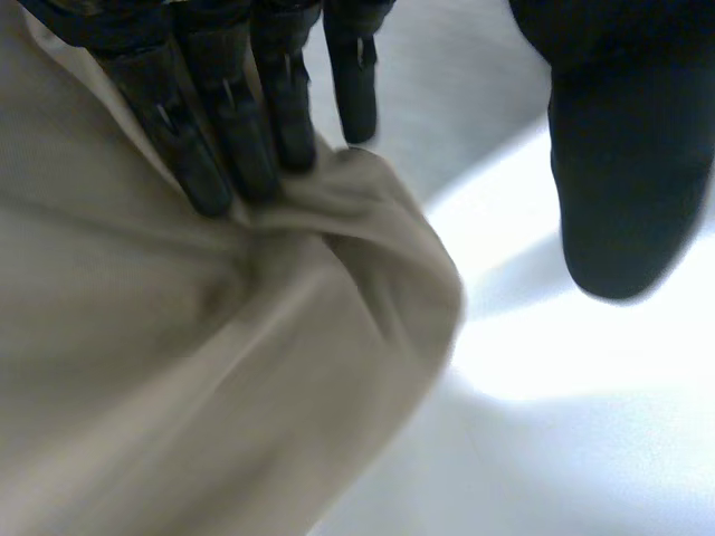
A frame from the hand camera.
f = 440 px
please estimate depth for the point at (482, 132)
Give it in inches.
It's about 38.6in away.
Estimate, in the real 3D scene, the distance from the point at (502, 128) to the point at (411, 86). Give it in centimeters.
Around 23.1cm, point to point.
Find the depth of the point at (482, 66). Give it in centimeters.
99.2cm, roughly.
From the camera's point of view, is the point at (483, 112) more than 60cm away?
Yep.
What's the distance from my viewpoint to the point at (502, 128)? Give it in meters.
The camera is 0.990m from the point at (502, 128).
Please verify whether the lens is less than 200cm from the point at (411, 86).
Yep.
